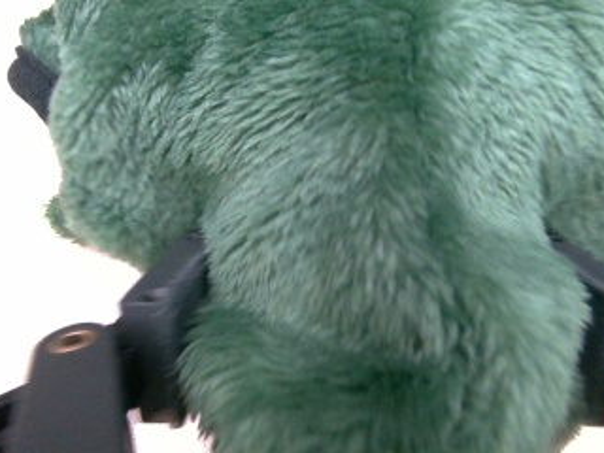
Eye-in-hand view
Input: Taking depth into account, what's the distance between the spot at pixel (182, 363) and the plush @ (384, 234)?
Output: about 1.6 inches
